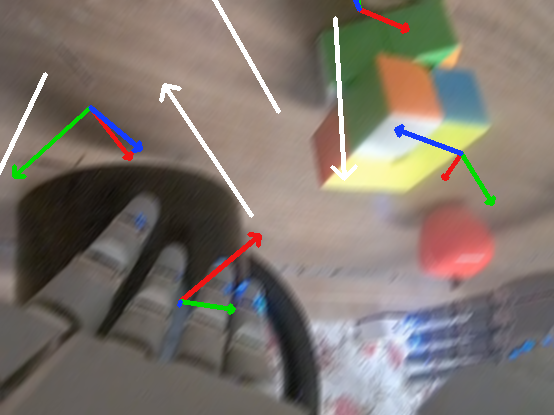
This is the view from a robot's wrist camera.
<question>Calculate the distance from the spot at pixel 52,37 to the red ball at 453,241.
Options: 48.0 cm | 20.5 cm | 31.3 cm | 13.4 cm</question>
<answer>31.3 cm</answer>
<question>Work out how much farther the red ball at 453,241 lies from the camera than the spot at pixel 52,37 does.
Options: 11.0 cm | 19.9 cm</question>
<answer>19.9 cm</answer>
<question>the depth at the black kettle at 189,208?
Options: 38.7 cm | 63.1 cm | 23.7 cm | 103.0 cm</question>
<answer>23.7 cm</answer>
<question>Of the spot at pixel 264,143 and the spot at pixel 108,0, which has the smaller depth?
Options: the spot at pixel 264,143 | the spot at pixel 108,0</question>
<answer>the spot at pixel 108,0</answer>
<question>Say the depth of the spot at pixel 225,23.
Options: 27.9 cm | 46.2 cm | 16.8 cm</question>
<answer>16.8 cm</answer>
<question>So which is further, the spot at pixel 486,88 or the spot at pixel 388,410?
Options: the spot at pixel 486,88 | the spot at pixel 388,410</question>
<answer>the spot at pixel 388,410</answer>
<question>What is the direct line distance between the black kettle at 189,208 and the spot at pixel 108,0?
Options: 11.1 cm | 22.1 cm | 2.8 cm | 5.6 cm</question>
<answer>11.1 cm</answer>
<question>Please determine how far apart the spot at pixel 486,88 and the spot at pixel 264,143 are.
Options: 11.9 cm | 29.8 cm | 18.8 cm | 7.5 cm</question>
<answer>11.9 cm</answer>
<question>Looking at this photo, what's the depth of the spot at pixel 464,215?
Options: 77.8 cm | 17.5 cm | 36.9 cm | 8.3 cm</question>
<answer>36.9 cm</answer>
